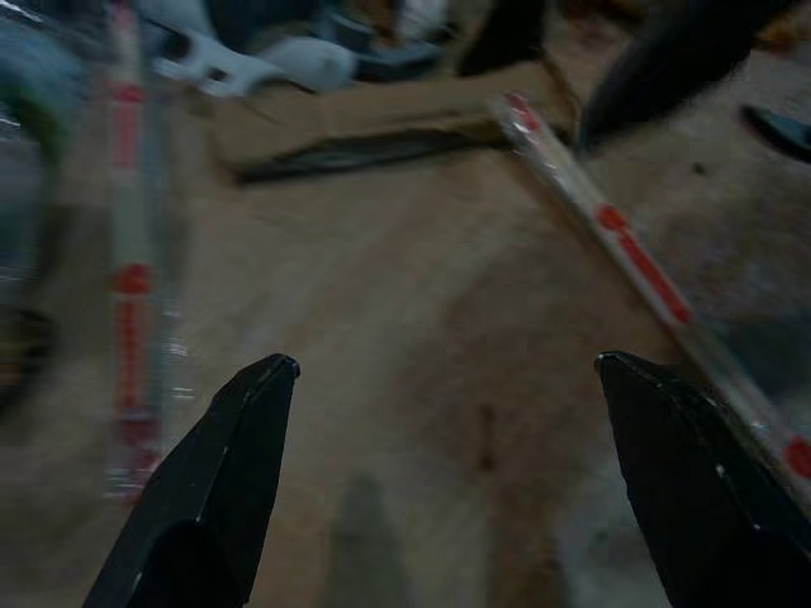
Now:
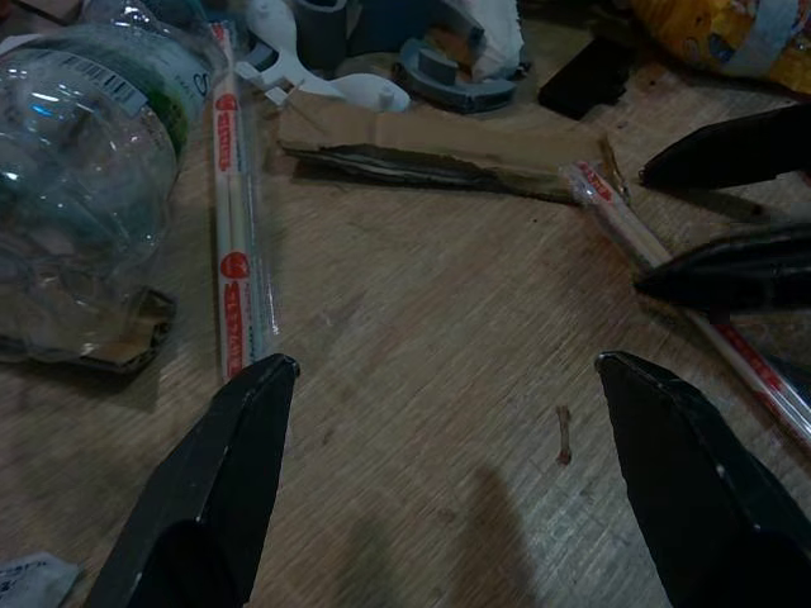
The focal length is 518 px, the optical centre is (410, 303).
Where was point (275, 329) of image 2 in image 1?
[170, 343]
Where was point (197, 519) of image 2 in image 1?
on the gripper
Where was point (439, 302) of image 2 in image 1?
[352, 297]
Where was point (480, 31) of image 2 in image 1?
out of view
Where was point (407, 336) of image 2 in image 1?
[315, 338]
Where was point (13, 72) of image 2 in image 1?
out of view
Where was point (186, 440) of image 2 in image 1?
on the gripper
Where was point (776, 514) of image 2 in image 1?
on the gripper
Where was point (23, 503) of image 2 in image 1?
out of view
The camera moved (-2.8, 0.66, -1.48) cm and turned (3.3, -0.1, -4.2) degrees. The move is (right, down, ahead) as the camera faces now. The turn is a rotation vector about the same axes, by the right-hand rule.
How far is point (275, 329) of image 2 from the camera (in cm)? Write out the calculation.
In image 1: (170, 343)
Lens distortion: small
Corrected for the turn = (170, 343) rotated by (-3.3, 0.1, 4.2) degrees = (166, 355)
Shift in x = 166 − 275 = -109 px
Pixels from centre = 166 − 410 = -244 px
Depth = (focal length × move right − pixels from centre × move ahead) ÷ shift = (518 × (-2.8) − (-244) × (-1.48)) ÷ (-109) = (-1450.4 − 361.12) ÷ (-109) = -1811.52 ÷ (-109) = 16.6 cm
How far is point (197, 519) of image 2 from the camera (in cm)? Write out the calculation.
In image 1: it moves with the camera, so can't triangulate
Estimated depth ≈ 6.5 cm
